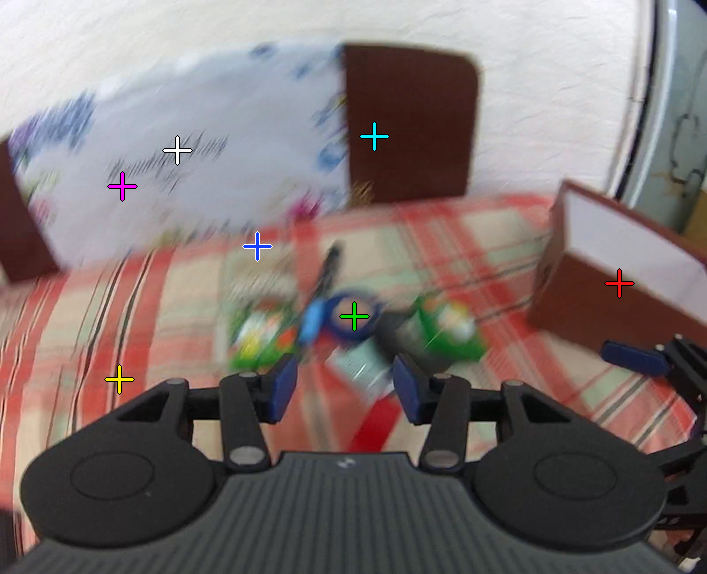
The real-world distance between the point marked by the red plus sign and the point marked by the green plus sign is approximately 0.240 m.
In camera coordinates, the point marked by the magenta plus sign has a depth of 0.335 m.
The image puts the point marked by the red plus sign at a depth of 0.207 m.
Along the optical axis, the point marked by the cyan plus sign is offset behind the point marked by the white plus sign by 0.057 m.
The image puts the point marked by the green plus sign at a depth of 0.293 m.
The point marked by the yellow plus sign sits 0.250 m from the camera.
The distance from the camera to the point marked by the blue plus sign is 0.387 m.
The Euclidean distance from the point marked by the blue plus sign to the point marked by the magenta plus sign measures 0.197 m.
